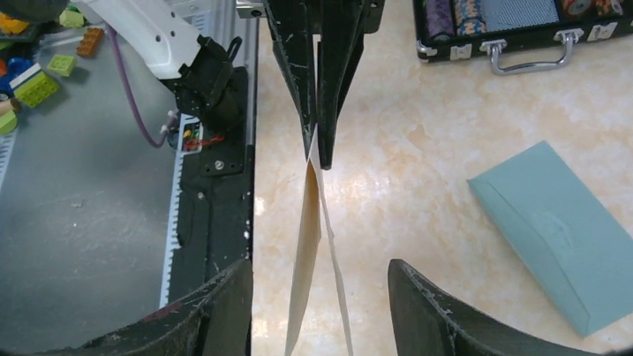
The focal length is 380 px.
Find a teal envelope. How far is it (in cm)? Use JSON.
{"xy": [599, 277], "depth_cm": 42.8}
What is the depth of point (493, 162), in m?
0.501
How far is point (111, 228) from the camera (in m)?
0.584
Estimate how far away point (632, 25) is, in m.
0.497
